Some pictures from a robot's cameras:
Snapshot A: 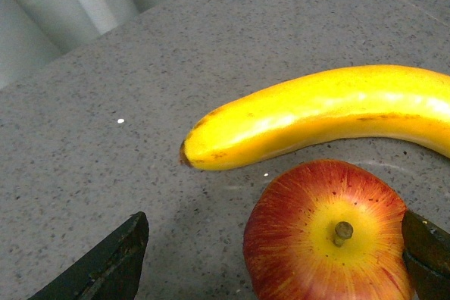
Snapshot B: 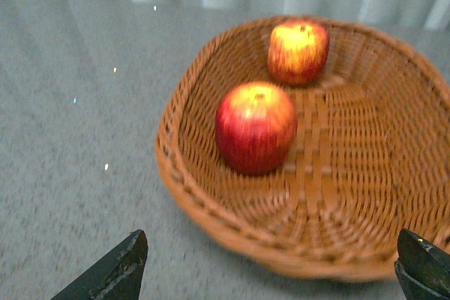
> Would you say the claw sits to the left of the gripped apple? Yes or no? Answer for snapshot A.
yes
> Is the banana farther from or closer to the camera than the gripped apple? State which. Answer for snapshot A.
farther
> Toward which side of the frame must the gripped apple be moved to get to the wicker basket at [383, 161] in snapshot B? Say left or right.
right
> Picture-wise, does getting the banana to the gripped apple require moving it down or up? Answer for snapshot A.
down
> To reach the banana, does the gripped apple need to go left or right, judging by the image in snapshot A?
right
